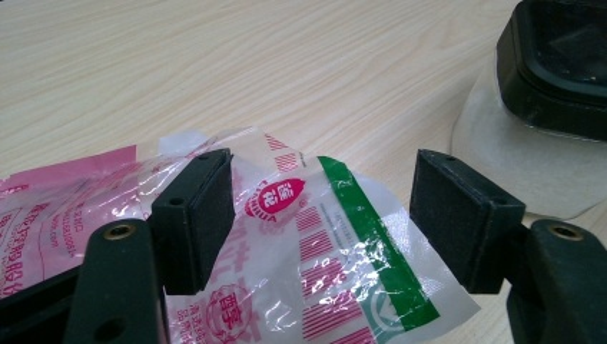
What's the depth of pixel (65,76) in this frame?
I'd estimate 25.6 cm.
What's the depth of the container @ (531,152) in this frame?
I'd estimate 14.4 cm.
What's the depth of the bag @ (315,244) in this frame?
I'd estimate 12.1 cm.
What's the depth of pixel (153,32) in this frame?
I'd estimate 29.4 cm.
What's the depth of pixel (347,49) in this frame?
I'd estimate 27.5 cm.
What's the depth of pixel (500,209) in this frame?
I'd estimate 6.9 cm.
